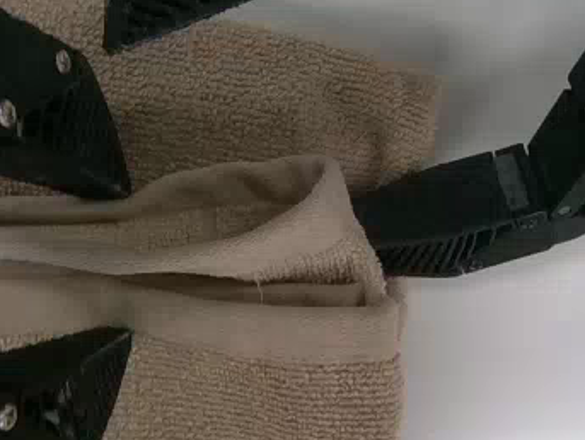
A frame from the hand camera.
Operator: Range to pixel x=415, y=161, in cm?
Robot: 23.3 centimetres.
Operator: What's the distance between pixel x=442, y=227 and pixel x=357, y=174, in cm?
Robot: 3.8 centimetres.
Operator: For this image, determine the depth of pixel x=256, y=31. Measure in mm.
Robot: 221 millimetres.
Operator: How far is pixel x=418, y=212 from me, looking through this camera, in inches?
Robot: 8.5 inches.
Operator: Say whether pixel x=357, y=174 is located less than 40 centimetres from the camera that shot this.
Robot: Yes.
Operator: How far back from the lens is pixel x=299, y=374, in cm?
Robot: 22.5 centimetres.
